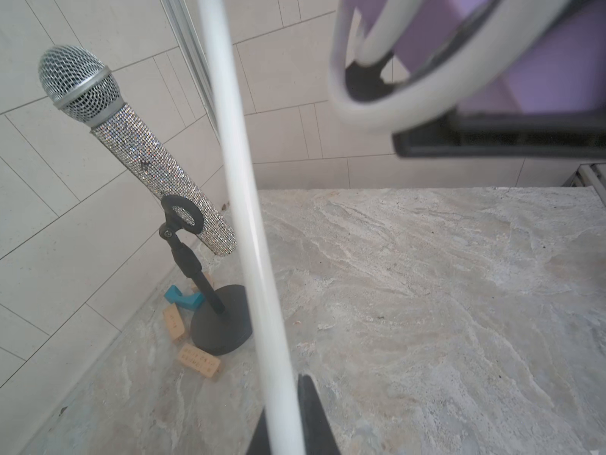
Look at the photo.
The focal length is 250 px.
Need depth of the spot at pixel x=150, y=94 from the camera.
49.1cm
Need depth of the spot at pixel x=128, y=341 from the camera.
41.1cm
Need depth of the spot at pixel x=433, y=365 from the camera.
29.4cm
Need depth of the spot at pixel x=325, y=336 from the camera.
34.5cm
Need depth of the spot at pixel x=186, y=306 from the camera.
42.3cm
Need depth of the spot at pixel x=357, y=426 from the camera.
26.6cm
